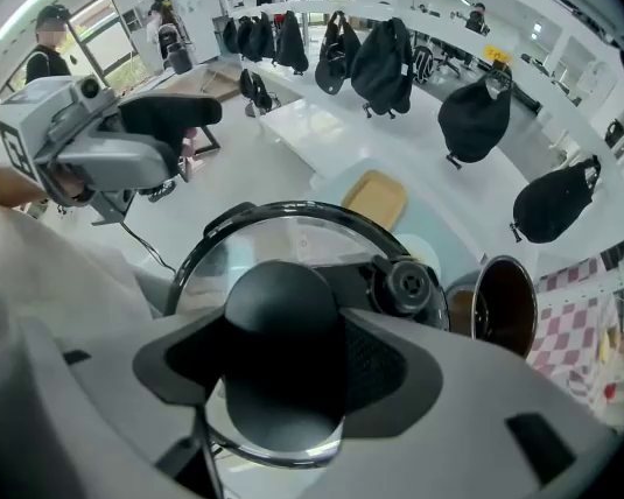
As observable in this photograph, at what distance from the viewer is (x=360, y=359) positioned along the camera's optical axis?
90 millimetres

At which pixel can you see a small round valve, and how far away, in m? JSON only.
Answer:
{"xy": [409, 285], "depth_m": 0.122}

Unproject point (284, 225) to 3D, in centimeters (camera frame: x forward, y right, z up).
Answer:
(15.1, -2.4, 2.1)

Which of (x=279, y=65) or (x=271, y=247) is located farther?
(x=279, y=65)

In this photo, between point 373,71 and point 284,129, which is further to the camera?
point 284,129

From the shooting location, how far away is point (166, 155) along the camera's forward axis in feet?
0.21

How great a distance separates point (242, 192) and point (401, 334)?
1355 mm

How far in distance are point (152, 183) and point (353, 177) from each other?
45.6 cm

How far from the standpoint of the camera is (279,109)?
3.977 feet

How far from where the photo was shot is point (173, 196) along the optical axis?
1.18 meters

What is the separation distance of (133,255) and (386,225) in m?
1.76

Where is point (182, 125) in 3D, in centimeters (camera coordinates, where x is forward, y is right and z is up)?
(10.7, -11.4, 10.9)

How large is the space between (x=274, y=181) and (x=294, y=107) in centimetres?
71.4

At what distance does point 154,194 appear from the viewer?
118.4 centimetres

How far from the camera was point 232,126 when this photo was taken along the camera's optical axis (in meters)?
1.46

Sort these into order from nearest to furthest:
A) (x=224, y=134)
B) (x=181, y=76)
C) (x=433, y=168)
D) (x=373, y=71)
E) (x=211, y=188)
(x=373, y=71) < (x=433, y=168) < (x=181, y=76) < (x=211, y=188) < (x=224, y=134)

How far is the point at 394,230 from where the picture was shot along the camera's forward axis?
396 mm

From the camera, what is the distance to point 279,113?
1189 millimetres
